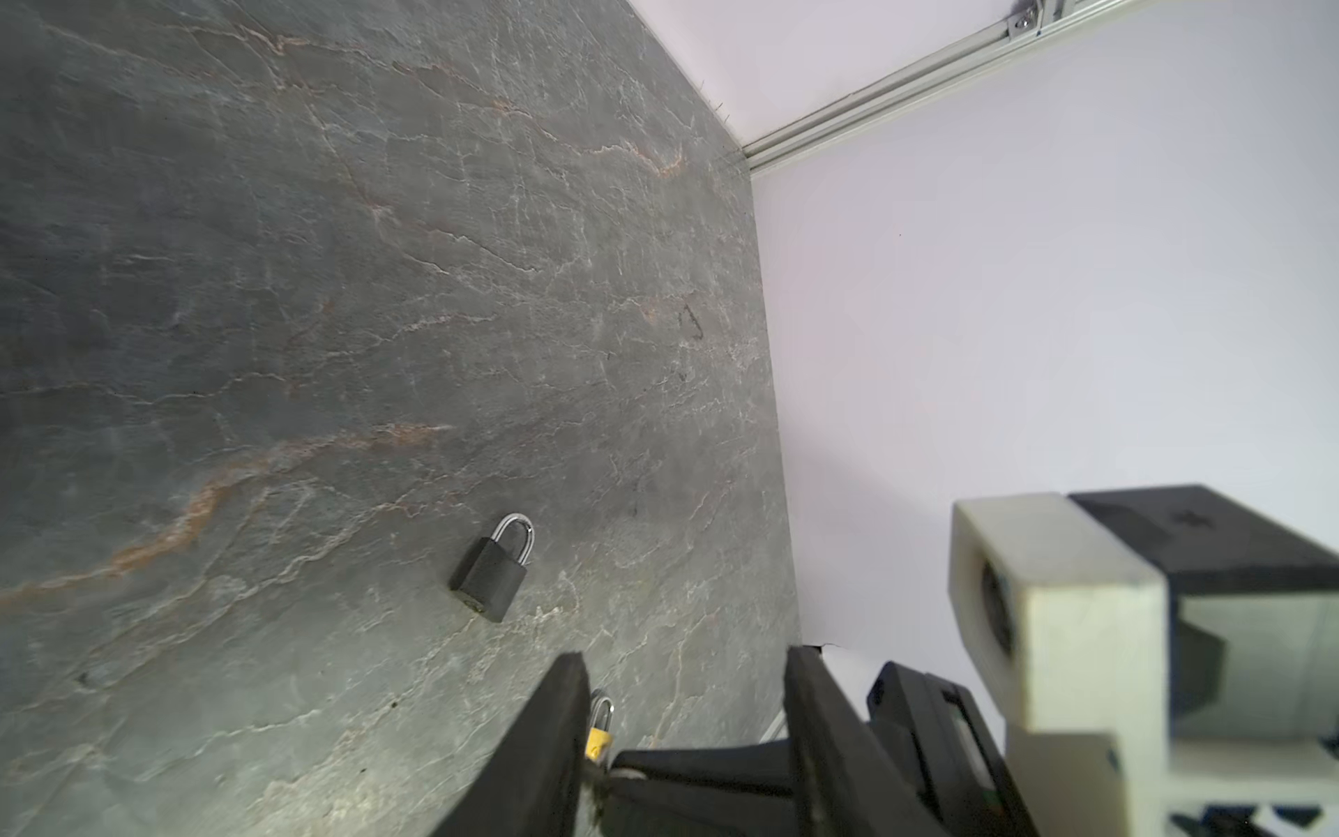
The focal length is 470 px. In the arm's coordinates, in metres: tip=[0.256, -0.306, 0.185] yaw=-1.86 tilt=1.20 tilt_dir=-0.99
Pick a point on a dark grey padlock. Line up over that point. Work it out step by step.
Dark grey padlock: at (490, 573)
Spot straight below the gripper: (283, 639)
Gap right in the image ≈ 0.079 m
Gap up in the image ≈ 0.022 m
Image right, in the arm's axes = (cos(yaw), sin(yaw)) = (cos(-1.86), sin(-1.86)) = (-0.285, -0.958)
Image up, in the arm's axes = (-sin(yaw), cos(yaw)) = (0.958, -0.285)
Move = gap right × image right + gap up × image up = 0.079 × (-0.285, -0.958) + 0.022 × (0.958, -0.285) = (-0.001, -0.082) m
Goal = tip + move = (0.256, -0.306) + (-0.001, -0.082) = (0.255, -0.388) m
Length of the move = √((-0.001)² + (-0.082)²) = 0.082 m
Lined up before the move (within 0.02 m)? 0.082 ≥ 0.02, so no
